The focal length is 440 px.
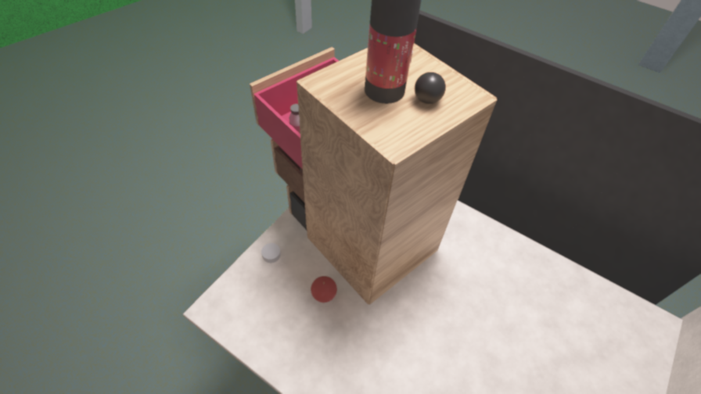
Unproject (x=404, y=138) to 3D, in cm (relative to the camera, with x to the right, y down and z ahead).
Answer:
(10.4, -11.3, 85.0)

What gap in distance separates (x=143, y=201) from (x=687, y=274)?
2675 millimetres

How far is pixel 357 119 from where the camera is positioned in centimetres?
87.8

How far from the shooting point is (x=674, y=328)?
4.271ft

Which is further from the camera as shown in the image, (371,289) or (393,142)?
(371,289)

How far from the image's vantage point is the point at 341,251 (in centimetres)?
125.4

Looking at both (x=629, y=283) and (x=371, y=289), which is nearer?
(x=371, y=289)

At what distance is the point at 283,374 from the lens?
117.6 cm

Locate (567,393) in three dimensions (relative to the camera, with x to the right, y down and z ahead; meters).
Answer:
(0.585, 0.530, 1.177)

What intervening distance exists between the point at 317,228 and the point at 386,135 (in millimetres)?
542

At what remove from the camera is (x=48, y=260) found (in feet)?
7.845

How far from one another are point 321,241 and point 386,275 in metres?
0.244

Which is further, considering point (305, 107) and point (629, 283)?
point (629, 283)

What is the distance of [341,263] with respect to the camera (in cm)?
130.5

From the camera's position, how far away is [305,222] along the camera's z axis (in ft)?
4.646

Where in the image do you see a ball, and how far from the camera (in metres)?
[429,87], 0.865 metres

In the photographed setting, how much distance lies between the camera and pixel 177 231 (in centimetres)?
254.1

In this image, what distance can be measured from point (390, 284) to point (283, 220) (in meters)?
0.426

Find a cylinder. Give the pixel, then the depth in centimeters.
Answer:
[271, 252], 137.5 centimeters
